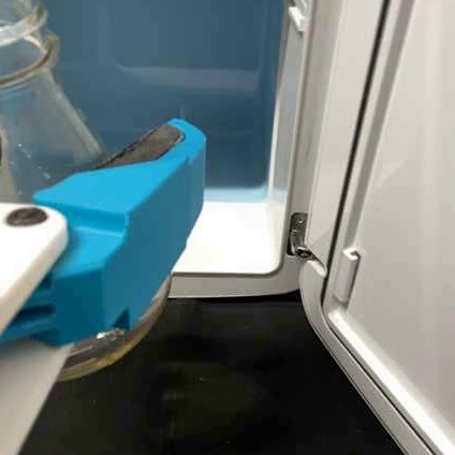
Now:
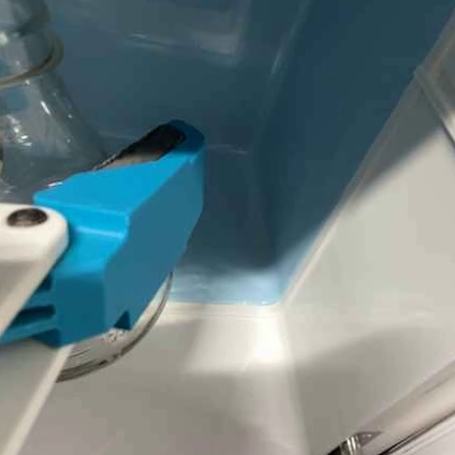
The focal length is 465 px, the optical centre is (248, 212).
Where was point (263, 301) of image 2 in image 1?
[256, 200]
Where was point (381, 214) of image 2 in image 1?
[285, 82]
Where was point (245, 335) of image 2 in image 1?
[241, 215]
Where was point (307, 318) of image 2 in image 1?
[274, 186]
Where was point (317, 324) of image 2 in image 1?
[276, 182]
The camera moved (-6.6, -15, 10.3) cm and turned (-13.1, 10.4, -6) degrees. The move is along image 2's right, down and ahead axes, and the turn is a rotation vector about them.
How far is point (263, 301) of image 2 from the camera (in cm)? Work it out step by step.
Same point in image 1: (256, 200)
Lens distortion: small
With the camera's turn undone = (256, 200) rotated by (13.1, -10.4, 6) degrees = (177, 86)
Disparity in y = 86 - 301 = -215 px
Pixels from centre = 86 - 212 = -126 px
Depth = (focal length * move down - pixels from centre * move ahead) / disparity = (465 * (-15) - (-126) * 10.3) / (-215) = (-6975 - (-1297.8)) / (-215) = -5677.2 / (-215) = 26.4 cm
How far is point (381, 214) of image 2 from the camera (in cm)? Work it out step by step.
Same point in image 1: (285, 82)
Lens distortion: small
With the camera's turn undone = (285, 82) rotated by (13.1, -10.4, 6) degrees = (220, -42)
Disparity in y = -42 - 214 = -256 px
Pixels from centre = -42 - 212 = -254 px
Depth = (focal length * move down - pixels from centre * move ahead) / disparity = (465 * (-15) - (-254) * 10.3) / (-256) = (-6975 - (-2616.2)) / (-256) = -4358.8 / (-256) = 17.0 cm
